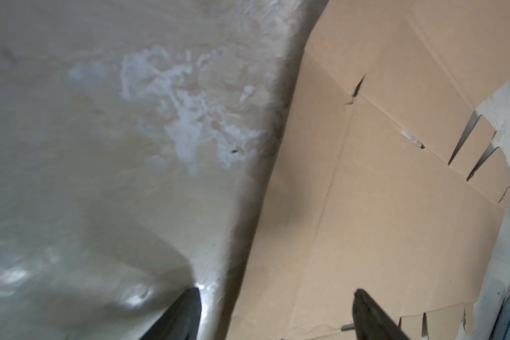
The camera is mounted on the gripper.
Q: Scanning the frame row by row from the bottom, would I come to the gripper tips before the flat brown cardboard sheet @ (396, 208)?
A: yes
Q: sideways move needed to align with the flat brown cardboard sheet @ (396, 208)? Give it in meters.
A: right: 0.10 m
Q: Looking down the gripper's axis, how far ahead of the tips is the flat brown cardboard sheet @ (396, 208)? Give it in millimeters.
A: 86 mm
